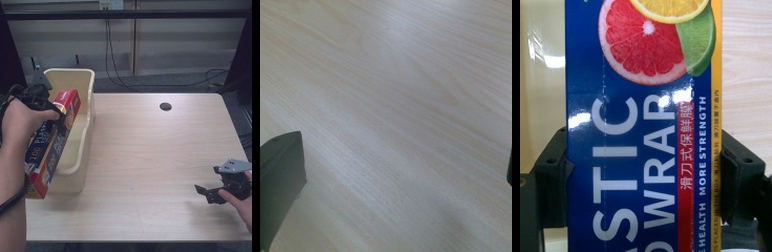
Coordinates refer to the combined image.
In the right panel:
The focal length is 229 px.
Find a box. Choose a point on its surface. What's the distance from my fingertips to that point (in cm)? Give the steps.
Where the fingertips would meet: at (635, 141), depth ≈ 11.4 cm
Box: at (640, 158), depth ≈ 7.8 cm
Ahead = object depth - fingertip depth = 7.8 - 11.4 = -3.6 cm
Right of the fingertips ≈ -0.1 cm
Down from the fingertips ≈ 0.4 cm
Total distance = √(ahead² + right² + down²) = √((-3.6)² + (-0.1)² + 0.4²) = 3.6 cm
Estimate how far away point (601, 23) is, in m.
0.077
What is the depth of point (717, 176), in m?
0.080
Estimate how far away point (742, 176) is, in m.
0.073
